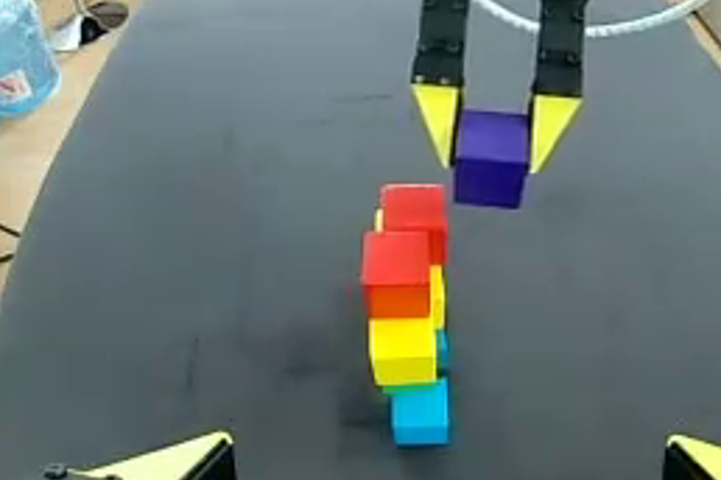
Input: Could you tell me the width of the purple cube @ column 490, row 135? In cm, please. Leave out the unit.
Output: 2.9
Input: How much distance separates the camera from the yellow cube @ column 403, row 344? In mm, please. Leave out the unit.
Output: 274
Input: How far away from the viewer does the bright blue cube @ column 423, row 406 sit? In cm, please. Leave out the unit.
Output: 31.2
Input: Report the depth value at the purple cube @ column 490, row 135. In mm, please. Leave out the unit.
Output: 248
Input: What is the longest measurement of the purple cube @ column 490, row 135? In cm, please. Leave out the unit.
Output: 4.2
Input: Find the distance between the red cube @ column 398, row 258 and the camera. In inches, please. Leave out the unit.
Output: 10.6
